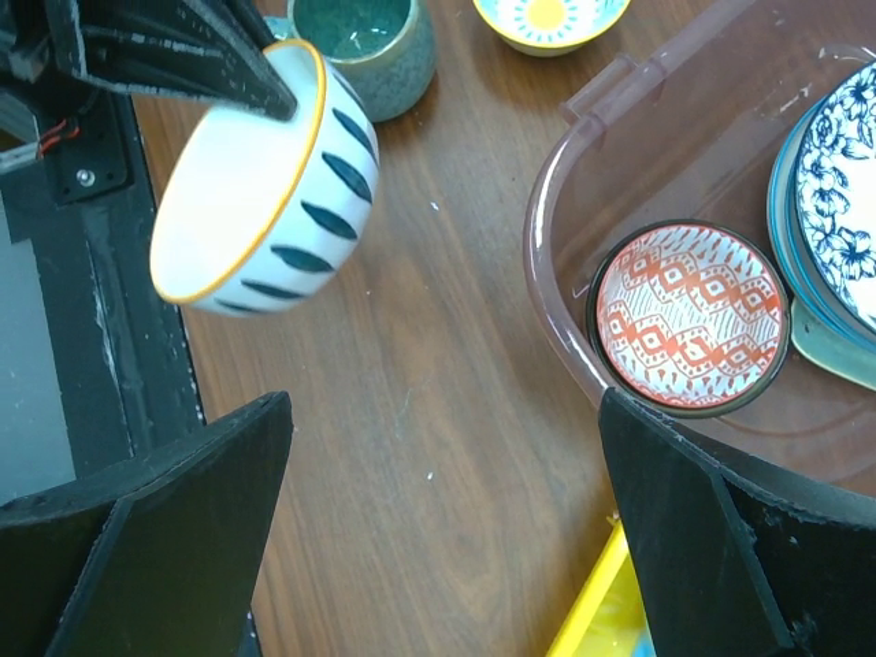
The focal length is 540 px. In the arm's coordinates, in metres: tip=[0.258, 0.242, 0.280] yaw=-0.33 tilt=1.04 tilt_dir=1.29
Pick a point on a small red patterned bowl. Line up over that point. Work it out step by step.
Small red patterned bowl: pixel (689, 311)
Going straight down, the gripper lands at: (473, 415)
Offset right in the image ≈ 0.156 m
Offset up in the image ≈ 0.073 m
Image right, in the arm's axes = (cos(yaw), sin(yaw)) = (cos(-0.33), sin(-0.33)) = (0.946, -0.324)
Image up, in the arm's axes = (-sin(yaw), cos(yaw)) = (0.324, 0.946)
Move = offset right * image right + offset up * image up = 0.156 * (0.946, -0.324) + 0.073 * (0.324, 0.946) = (0.171, 0.019) m
Target = tip + move = (0.258, 0.242) + (0.171, 0.019) = (0.429, 0.261) m
Length of the move = sqrt(0.171^2 + 0.019^2) = 0.172 m
Lined up to begin with (within 0.02 m)? 0.172 >= 0.02, so no
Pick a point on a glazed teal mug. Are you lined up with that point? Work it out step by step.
Glazed teal mug: pixel (390, 71)
Going straight down, the gripper lands at: (473, 415)
Offset right in the image ≈ -0.055 m
Offset up in the image ≈ 0.239 m
Image right, in the arm's axes = (cos(yaw), sin(yaw)) = (cos(-0.33), sin(-0.33)) = (0.946, -0.324)
Image up, in the arm's axes = (-sin(yaw), cos(yaw)) = (0.324, 0.946)
Move = offset right * image right + offset up * image up = -0.055 * (0.946, -0.324) + 0.239 * (0.324, 0.946) = (0.025, 0.244) m
Target = tip + move = (0.258, 0.242) + (0.025, 0.244) = (0.283, 0.486) m
Length of the move = sqrt(0.025^2 + 0.244^2) = 0.245 m
Lined up (within 0.02 m)? 0.245 >= 0.02, so no
